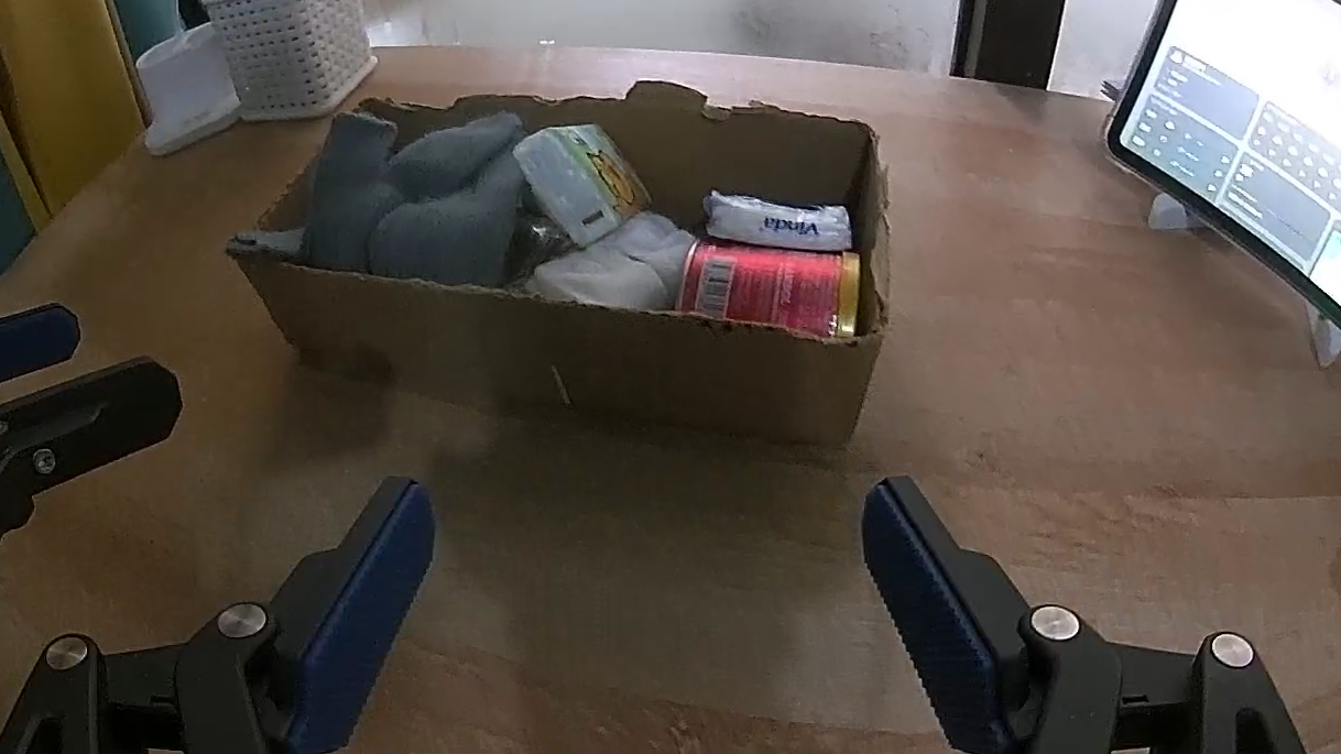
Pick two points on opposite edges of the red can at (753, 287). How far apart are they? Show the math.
True size ≈ 5.9 cm
Opposite edges: (681, 280), (856, 297)
Size in pixels = √((856 − 681)² + (297 − 280)²) = 176 px
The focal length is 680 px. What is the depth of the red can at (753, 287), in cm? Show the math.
Depth = focal length × true size ÷ size in pixels = 680 × 5.9 ÷ 176 = 22.8 cm
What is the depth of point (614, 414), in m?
0.258
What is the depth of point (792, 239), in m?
0.238
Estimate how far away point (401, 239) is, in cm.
23.7
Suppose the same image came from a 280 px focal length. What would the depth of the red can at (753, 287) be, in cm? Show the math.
Depth = focal length × true size ÷ size in pixels = 280 × 5.9 ÷ 176 = 9.4 cm
